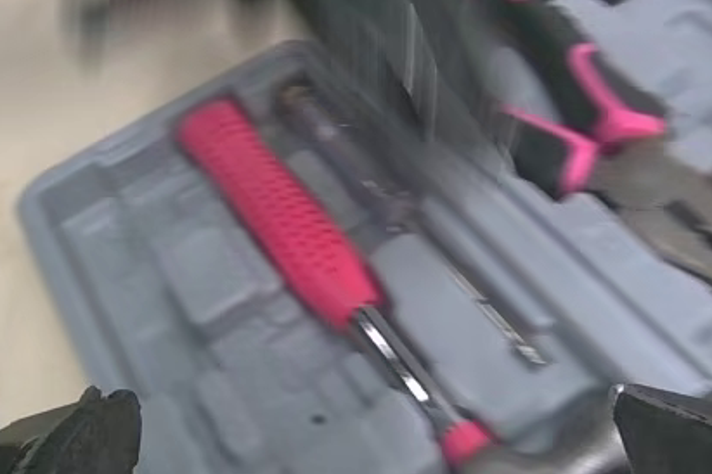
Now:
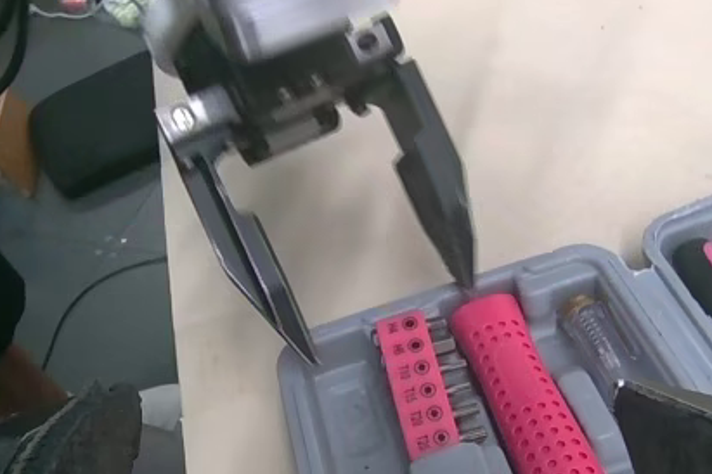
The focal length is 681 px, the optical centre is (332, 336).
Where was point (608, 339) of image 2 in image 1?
[324, 117]
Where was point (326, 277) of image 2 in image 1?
[63, 137]
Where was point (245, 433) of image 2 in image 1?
[6, 294]
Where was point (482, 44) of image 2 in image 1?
out of view
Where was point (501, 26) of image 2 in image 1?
out of view
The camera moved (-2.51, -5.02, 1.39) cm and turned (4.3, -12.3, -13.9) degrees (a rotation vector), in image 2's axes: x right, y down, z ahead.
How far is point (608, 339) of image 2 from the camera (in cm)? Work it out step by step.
In image 1: (324, 117)
Lens distortion: small
Corrected for the turn = (324, 117) rotated by (-4.3, 12.3, 13.9) degrees = (517, 189)
Shift in y = 189 - 339 = -150 px
Pixels from centre = 189 - 336 = -147 px
Depth = (focal length × move down - pixels from centre × move ahead) / shift = (681 × (-5.02) - (-147) × 1.39) / (-150) = (-3418.62 - (-204.33)) / (-150) = -3214.29 / (-150) = 21.4 cm
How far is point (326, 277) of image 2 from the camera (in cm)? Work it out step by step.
In image 1: (63, 137)
Lens distortion: small
Corrected for the turn = (63, 137) rotated by (-4.3, 12.3, 13.9) degrees = (268, 162)
Shift in y = 162 - 277 = -115 px
Pixels from centre = 162 - 336 = -174 px
Depth = (focal length × move down - pixels from centre × move ahead) / shift = (681 × (-5.02) - (-174) × 1.39) / (-115) = (-3418.62 - (-241.86)) / (-115) = -3176.76 / (-115) = 27.6 cm
